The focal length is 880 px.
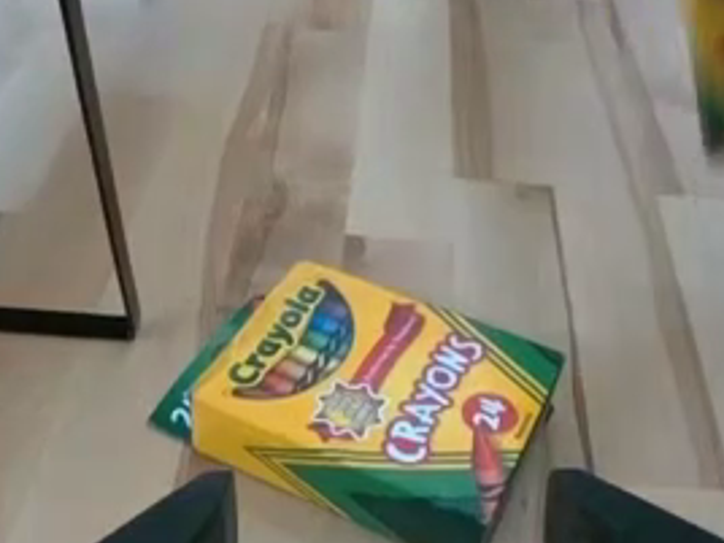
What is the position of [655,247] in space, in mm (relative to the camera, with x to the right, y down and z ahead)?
(118, -9, 364)

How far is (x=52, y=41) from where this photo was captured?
46.5 cm

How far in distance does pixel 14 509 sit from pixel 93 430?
0.035 m

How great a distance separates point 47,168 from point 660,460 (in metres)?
0.276

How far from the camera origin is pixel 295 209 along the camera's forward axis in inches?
14.58

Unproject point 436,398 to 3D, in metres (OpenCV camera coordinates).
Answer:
(0.022, 0.039, 0.264)

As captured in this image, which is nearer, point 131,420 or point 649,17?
point 131,420

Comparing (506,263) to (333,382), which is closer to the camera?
(333,382)

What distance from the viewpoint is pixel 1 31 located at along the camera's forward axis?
1.543ft

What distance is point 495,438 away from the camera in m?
0.253

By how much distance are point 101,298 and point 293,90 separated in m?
0.164

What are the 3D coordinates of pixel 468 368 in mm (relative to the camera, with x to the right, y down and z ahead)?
(33, 31, 273)

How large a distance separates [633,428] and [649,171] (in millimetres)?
152

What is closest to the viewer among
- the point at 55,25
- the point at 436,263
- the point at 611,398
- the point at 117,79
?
the point at 611,398

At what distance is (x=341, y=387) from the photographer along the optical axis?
0.264 meters

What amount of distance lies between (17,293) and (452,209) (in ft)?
0.586

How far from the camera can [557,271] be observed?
0.349 m

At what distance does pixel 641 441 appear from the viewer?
288mm

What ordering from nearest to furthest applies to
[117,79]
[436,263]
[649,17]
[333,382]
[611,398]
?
[333,382]
[611,398]
[436,263]
[117,79]
[649,17]

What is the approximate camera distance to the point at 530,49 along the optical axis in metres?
0.481

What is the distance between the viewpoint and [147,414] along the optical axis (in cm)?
28.5

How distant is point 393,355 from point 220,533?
189 millimetres

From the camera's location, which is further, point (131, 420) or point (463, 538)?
point (131, 420)
